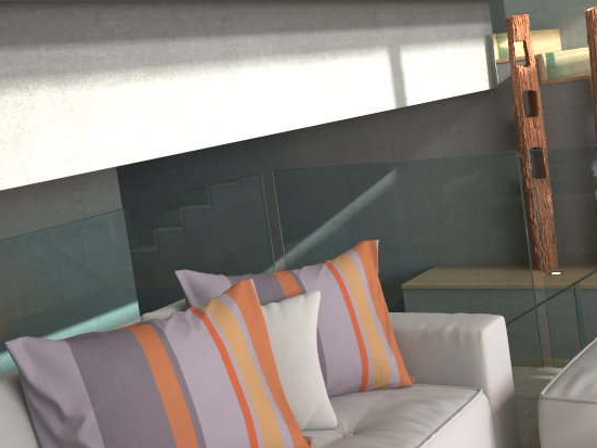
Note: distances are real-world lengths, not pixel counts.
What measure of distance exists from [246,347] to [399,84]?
2801 mm

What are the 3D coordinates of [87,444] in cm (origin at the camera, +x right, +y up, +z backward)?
(-51, -53, -239)

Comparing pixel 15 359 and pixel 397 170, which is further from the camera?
pixel 397 170

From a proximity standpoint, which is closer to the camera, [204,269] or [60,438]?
[60,438]

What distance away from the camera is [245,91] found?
399 centimetres

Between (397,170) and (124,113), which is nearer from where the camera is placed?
(124,113)

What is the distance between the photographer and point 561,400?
9.21 ft

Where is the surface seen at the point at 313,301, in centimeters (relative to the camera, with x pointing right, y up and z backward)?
(5, -23, -293)

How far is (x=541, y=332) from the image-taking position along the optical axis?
5.88 metres

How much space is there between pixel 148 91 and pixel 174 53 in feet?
0.72

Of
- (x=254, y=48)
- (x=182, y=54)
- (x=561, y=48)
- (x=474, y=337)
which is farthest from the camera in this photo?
(x=561, y=48)

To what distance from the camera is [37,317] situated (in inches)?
146

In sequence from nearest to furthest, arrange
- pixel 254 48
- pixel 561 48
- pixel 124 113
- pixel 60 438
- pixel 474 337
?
1. pixel 60 438
2. pixel 474 337
3. pixel 124 113
4. pixel 254 48
5. pixel 561 48

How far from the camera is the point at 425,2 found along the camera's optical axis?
5422 mm

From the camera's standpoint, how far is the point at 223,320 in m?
2.64

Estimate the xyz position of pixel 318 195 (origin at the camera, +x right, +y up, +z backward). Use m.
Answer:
(0.10, 0.14, -4.80)

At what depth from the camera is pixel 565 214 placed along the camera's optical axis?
4.11 metres

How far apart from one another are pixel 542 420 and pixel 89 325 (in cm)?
191

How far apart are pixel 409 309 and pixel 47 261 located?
1.76m

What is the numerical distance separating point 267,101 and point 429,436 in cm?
189

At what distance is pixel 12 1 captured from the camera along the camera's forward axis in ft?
9.77

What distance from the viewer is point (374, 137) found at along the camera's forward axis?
688 cm

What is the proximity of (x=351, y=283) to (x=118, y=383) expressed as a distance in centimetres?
92
